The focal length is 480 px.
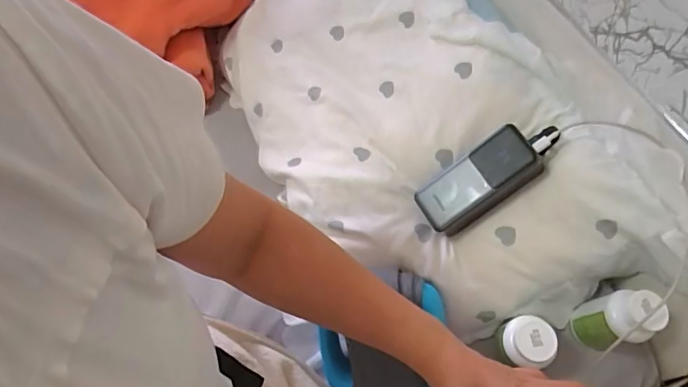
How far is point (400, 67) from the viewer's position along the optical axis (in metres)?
0.59

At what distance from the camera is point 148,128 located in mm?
237

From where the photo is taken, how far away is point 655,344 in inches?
19.98

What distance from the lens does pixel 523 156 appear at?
1.592ft

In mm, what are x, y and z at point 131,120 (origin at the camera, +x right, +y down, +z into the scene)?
(-96, -33, 224)

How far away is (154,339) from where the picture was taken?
0.795 feet

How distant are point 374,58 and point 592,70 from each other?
0.848 ft

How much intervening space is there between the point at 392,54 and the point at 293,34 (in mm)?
165

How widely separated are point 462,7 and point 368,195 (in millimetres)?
259

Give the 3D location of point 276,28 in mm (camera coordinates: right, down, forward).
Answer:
(-100, -247, 726)

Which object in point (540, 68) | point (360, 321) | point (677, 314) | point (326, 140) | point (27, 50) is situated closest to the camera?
point (27, 50)

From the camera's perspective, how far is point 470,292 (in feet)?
1.68

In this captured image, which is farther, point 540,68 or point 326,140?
point 326,140

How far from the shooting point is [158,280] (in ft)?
0.81

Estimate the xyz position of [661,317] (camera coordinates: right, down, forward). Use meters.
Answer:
(0.299, 0.117, 0.435)

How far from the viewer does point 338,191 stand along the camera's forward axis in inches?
22.25

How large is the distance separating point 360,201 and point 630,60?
310 millimetres

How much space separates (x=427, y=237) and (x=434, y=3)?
28.5 cm

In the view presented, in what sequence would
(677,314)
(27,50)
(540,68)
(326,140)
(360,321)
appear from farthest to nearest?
1. (326,140)
2. (540,68)
3. (677,314)
4. (360,321)
5. (27,50)

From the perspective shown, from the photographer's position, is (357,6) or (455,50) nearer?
(455,50)

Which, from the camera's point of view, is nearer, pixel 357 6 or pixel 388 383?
pixel 388 383

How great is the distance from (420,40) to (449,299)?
1.046 feet

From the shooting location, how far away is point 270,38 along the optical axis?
732 millimetres
